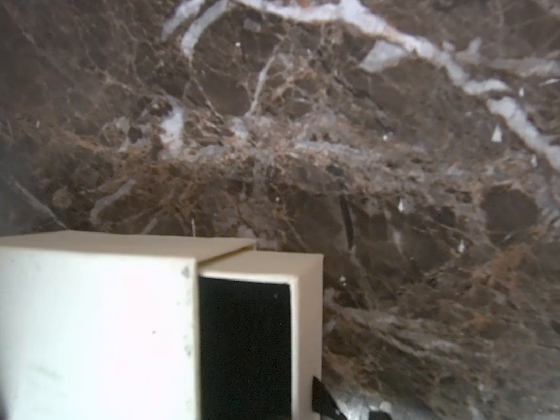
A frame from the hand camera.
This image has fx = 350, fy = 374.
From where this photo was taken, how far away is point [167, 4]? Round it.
About 5 inches.
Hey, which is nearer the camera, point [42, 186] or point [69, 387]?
Point [69, 387], I think.
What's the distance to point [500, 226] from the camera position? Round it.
Maybe 4 inches.
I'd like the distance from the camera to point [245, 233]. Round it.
5 inches.
